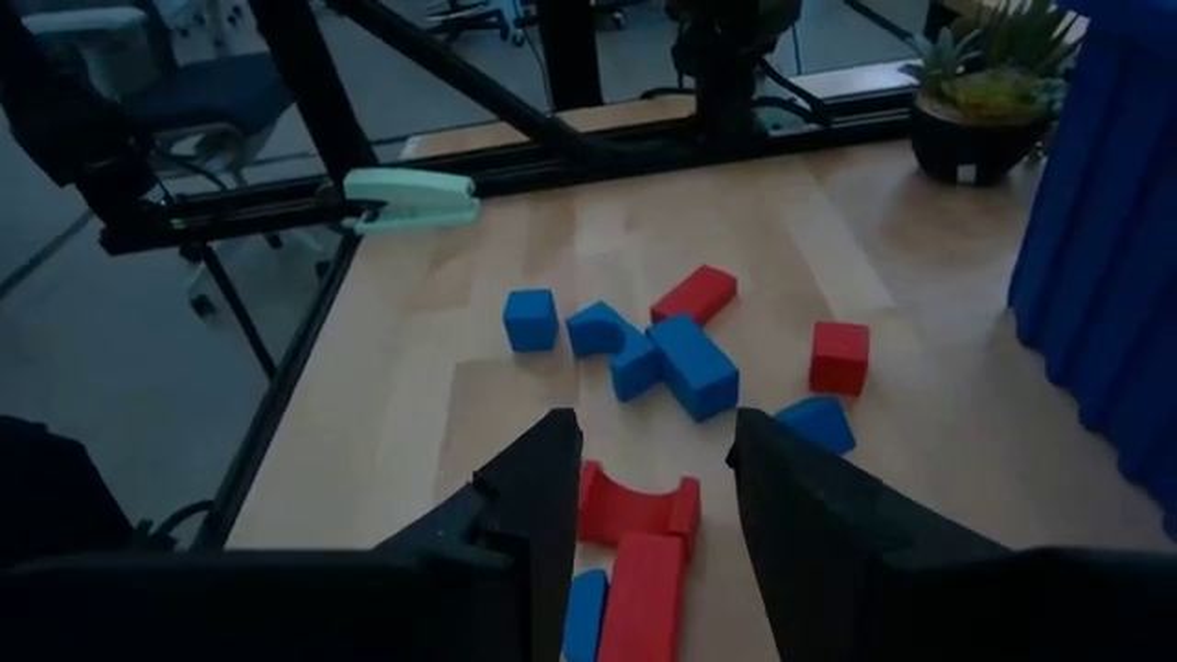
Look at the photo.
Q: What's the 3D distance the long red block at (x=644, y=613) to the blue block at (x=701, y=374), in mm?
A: Around 136 mm.
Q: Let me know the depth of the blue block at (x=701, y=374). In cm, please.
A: It's roughly 33.5 cm from the lens.
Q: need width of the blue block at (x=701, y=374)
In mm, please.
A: Maybe 36 mm.
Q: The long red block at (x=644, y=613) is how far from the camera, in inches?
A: I'd say 9.5 in.
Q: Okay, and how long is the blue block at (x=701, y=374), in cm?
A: 6.4 cm end to end.
